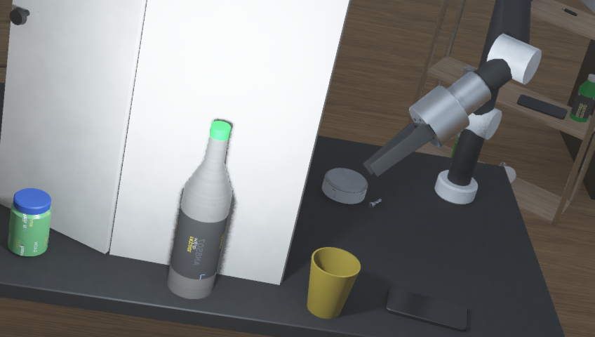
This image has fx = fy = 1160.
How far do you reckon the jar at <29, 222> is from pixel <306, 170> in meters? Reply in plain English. roughly 0.44m
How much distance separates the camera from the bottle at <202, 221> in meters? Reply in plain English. About 1.78m from the camera.
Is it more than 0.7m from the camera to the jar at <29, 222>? yes
